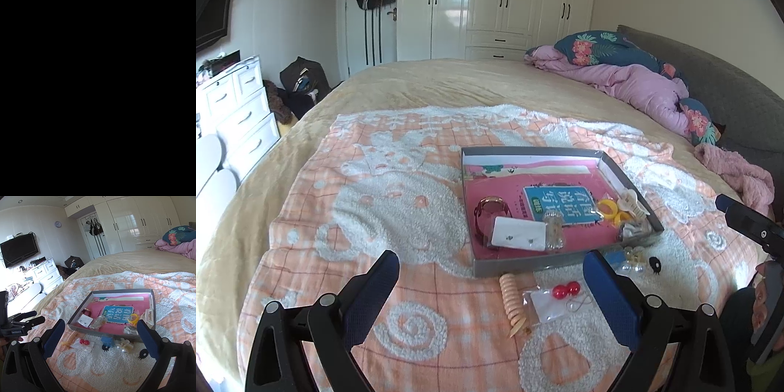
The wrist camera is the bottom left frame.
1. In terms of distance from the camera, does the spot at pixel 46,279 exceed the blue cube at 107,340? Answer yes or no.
Yes.
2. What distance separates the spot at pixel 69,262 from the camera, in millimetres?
2279 mm.
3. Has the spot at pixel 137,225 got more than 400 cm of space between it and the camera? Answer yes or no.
No.
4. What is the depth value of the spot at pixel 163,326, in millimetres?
219 mm.
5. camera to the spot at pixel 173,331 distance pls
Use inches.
7.3 in.
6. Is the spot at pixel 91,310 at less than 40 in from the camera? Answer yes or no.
Yes.
